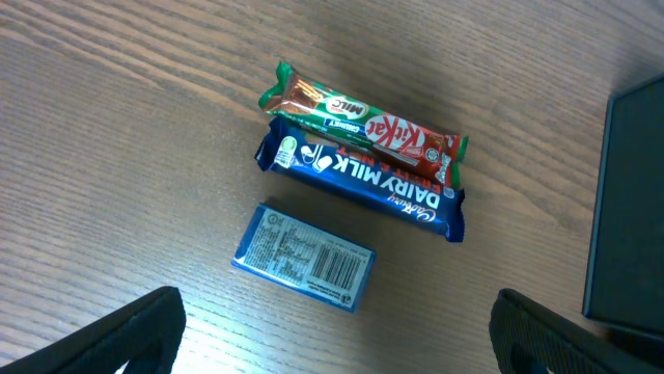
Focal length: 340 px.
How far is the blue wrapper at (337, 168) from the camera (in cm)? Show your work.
True size ≈ 13.8 cm
Opposite edges: (262, 140), (462, 216)
Size in the image = sqrt((462 - 262)^2 + (216 - 140)^2) = 214 px
Depth = focal length * true size / size in the image = 340 * 13.8 / 214 = 21.9 cm
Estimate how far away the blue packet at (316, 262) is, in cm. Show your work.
True size ≈ 7.6 cm
Opposite edges: (245, 233), (366, 284)
Size in the image = sqrt((366 - 245)^2 + (284 - 233)^2) = 131 px
Depth = focal length * true size / size in the image = 340 * 7.6 / 131 = 19.7 cm
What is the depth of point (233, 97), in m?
0.229
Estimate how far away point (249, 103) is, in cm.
23.0
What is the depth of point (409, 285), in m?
0.224
